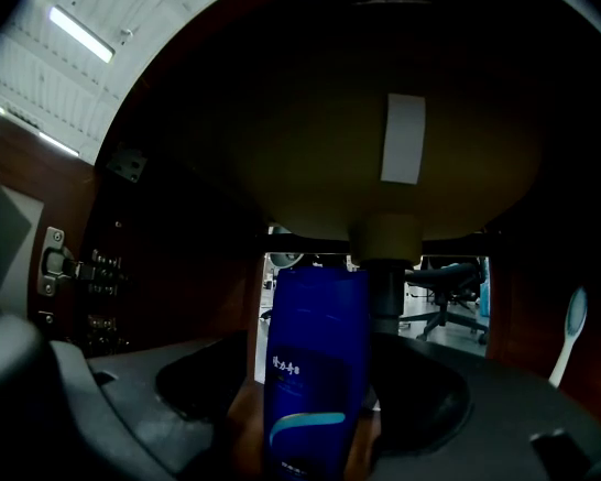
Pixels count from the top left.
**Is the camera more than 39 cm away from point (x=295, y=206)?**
no

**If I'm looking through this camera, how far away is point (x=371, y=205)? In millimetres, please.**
132 mm

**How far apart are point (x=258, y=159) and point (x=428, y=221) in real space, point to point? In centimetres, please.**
16.3 cm

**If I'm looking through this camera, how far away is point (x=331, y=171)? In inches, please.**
4.7 in

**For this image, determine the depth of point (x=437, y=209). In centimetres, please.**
11.5 cm

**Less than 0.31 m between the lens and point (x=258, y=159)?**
yes

